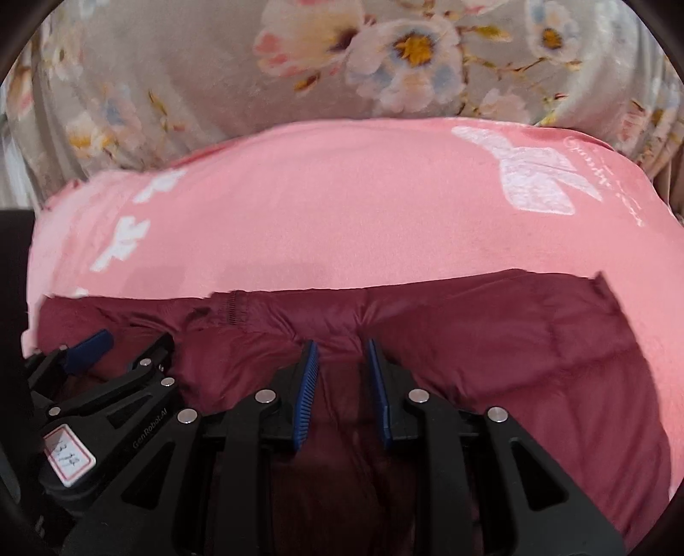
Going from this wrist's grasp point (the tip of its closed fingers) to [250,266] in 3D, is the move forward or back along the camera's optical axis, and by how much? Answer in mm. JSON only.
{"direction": "forward", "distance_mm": 92}

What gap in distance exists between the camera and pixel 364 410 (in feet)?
0.324

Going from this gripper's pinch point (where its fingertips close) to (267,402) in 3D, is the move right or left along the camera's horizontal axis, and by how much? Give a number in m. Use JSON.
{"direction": "left", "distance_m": 0.024}

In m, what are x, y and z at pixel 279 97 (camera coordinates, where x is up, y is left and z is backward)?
(0.311, 0.106, -0.367)

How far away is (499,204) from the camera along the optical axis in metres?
0.232

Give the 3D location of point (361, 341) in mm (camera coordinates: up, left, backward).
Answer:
(-31, -10, -125)

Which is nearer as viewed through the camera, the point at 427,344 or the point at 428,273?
the point at 427,344

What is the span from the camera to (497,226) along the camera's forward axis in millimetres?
210

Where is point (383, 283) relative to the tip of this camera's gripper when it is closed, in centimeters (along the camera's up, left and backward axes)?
(3.2, -2.9, -5.9)

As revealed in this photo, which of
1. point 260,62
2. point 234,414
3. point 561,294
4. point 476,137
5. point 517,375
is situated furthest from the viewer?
point 476,137

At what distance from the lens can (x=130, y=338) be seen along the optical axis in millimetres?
128

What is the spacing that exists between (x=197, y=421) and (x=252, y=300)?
8.7 centimetres

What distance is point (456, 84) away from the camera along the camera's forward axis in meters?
0.351

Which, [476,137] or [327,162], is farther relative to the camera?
[476,137]

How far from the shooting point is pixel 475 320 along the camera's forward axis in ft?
0.372

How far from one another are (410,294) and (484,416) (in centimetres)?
7.9

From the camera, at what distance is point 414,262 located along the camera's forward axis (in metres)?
0.197

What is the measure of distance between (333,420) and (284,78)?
46.3 cm

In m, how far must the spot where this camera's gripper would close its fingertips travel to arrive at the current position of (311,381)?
0.034

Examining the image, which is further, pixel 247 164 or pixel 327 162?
pixel 247 164

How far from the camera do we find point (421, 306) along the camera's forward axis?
129mm

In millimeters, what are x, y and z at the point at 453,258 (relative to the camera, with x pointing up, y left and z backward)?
(15, -88, -193)

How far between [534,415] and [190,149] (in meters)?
0.622

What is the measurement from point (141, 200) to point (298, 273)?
0.364m

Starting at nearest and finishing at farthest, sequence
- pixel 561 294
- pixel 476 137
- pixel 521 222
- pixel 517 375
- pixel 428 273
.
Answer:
pixel 517 375 < pixel 561 294 < pixel 428 273 < pixel 521 222 < pixel 476 137

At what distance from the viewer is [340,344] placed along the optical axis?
0.126 metres

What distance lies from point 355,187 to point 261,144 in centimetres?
21.2
